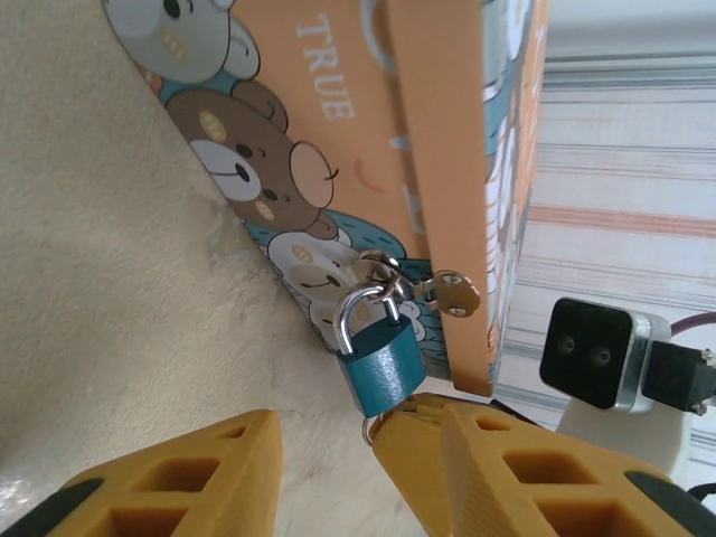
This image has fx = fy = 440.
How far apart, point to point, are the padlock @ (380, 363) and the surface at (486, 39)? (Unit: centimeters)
8.9 centimeters.
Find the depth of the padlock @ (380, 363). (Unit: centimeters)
12.5 centimeters.
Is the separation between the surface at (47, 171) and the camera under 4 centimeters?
No.
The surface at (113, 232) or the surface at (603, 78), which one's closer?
The surface at (113, 232).
